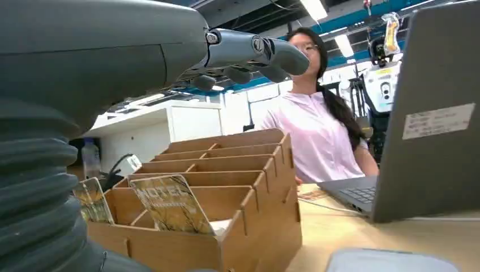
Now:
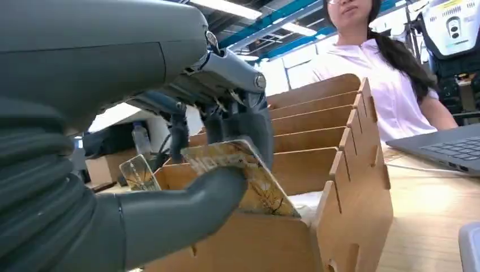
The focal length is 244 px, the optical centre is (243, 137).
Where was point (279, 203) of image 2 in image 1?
[201, 224]
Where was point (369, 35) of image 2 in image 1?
[318, 88]
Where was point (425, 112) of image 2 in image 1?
[357, 159]
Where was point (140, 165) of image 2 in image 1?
[93, 187]
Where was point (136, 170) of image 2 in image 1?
[88, 190]
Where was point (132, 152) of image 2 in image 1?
[79, 169]
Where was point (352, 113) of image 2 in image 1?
[269, 161]
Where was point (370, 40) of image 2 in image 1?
[318, 92]
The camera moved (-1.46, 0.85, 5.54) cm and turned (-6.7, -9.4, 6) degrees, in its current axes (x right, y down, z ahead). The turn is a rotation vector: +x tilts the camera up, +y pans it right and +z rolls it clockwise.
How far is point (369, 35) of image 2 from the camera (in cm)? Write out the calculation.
In image 1: (318, 88)
Lens distortion: small
Corrected for the turn = (318, 88) rotated by (6.7, 9.4, -6) degrees = (360, 42)
Disparity in x = 360 - 369 = -9 px, too small to triangulate
Estimated depth: about 85.8 cm
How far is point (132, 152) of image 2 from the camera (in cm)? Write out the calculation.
In image 1: (79, 169)
Lens distortion: small
Corrected for the turn = (79, 169) rotated by (6.7, 9.4, -6) degrees = (135, 152)
Disparity in x = 135 - 132 = 3 px, too small to triangulate
Estimated depth: about 118.1 cm
